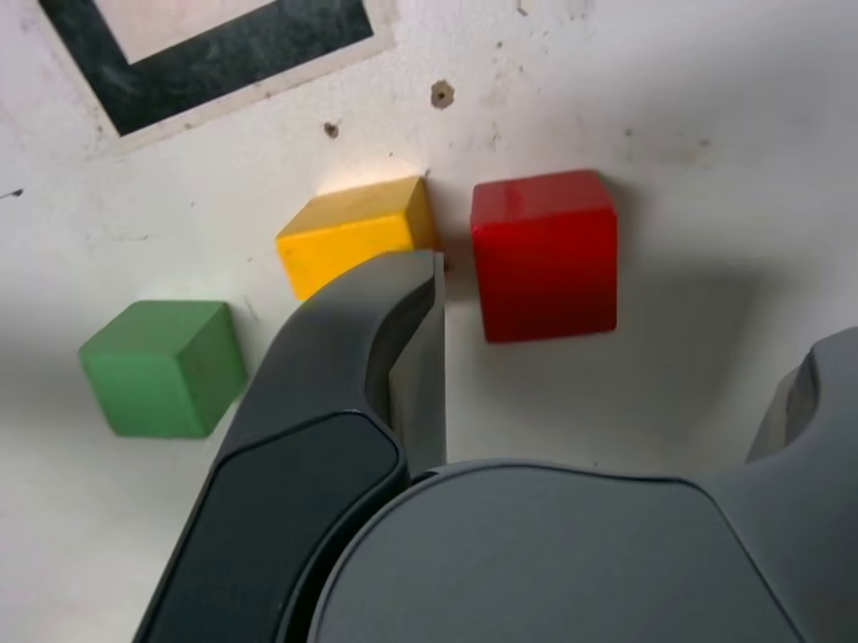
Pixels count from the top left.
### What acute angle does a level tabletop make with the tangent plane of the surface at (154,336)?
Approximately 89°

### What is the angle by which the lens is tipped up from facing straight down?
Approximately 32°

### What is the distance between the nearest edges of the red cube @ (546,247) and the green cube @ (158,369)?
Approximately 10.7 centimeters

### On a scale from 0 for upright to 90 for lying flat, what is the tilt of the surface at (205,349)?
Approximately 3°

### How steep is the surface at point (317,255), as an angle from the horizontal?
Approximately 2°

